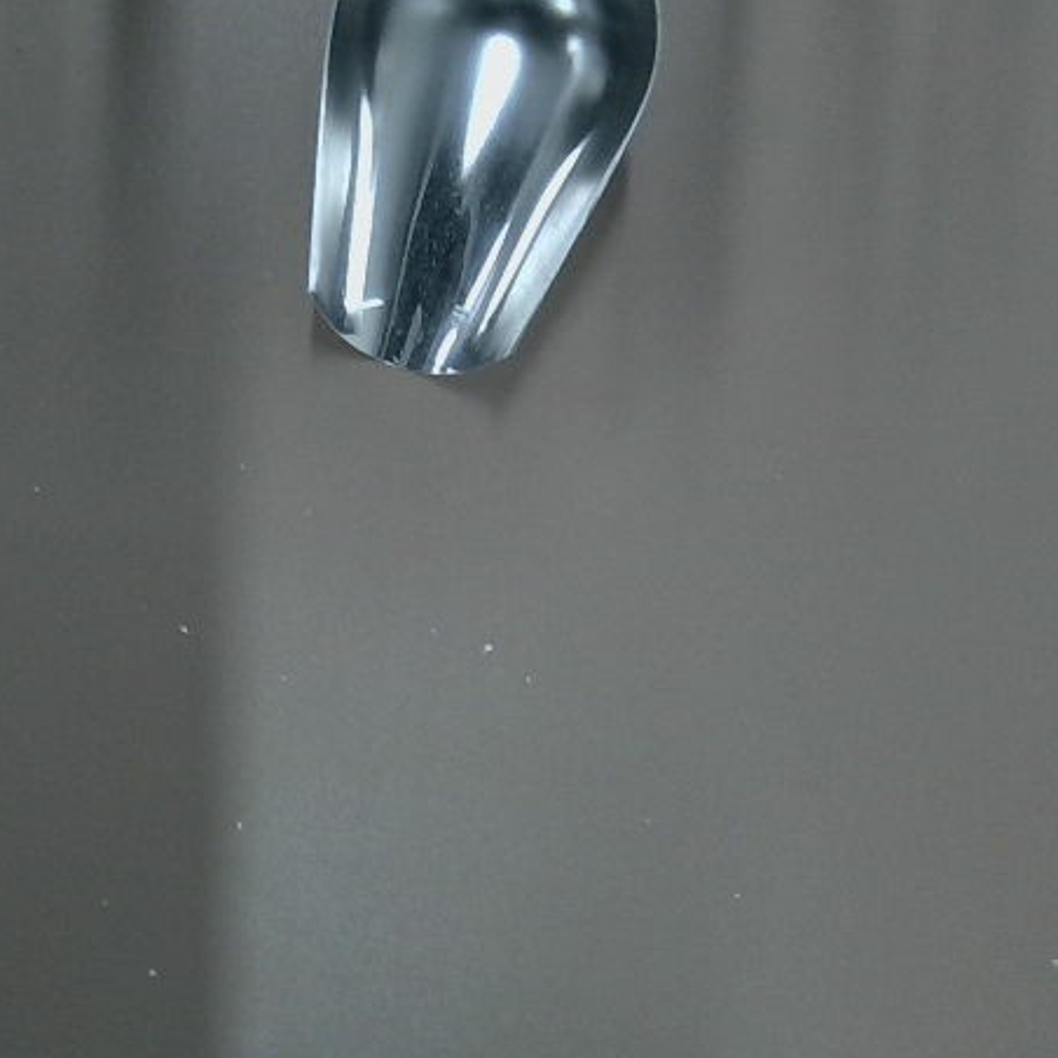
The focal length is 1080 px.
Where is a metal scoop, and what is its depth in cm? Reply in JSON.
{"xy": [492, 62], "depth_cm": 33.0}
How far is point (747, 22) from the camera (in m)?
0.354
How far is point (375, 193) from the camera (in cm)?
33.5
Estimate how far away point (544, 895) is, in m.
0.369
